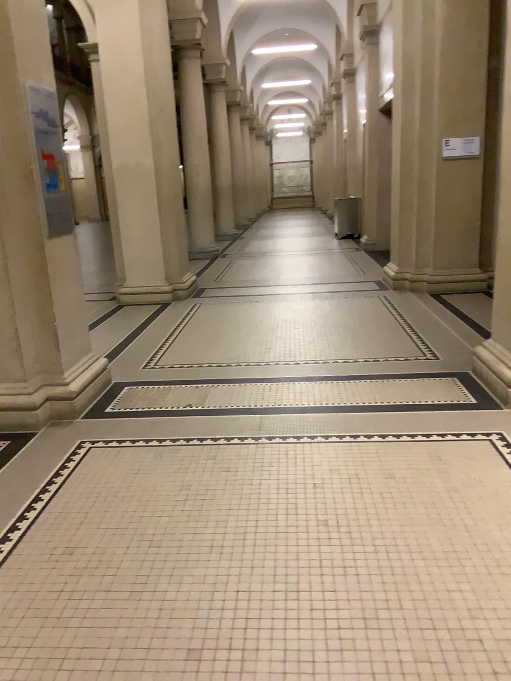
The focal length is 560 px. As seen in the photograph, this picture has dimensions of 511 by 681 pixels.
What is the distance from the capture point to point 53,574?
7.13 ft

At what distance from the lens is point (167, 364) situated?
4.62 m

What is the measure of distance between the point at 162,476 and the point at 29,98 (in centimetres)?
245

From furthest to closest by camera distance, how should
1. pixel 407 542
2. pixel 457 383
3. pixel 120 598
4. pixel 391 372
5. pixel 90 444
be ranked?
pixel 391 372 > pixel 457 383 > pixel 90 444 > pixel 407 542 > pixel 120 598

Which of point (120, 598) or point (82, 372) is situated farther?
point (82, 372)

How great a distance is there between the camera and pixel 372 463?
290cm

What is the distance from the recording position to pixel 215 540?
2.34 m

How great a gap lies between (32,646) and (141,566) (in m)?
0.47

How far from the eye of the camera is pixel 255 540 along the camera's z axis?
7.61 feet

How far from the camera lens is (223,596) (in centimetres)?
201

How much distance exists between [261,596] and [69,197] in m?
2.98

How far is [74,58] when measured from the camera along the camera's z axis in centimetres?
390

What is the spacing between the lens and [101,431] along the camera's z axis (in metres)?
3.46

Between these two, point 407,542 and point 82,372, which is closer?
point 407,542

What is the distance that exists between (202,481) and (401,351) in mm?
2419

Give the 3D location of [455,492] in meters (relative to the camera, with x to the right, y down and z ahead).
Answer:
(0.92, 0.73, 2.58)

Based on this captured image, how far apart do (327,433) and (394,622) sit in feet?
4.86

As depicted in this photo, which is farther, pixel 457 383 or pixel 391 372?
pixel 391 372

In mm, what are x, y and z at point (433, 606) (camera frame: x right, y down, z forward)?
(606, 923, 1903)

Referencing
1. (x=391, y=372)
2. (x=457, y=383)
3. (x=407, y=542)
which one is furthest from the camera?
(x=391, y=372)

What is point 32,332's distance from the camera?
11.8ft

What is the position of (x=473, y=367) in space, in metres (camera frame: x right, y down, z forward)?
(1.60, 0.25, 4.11)

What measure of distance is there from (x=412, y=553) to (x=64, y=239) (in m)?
2.93
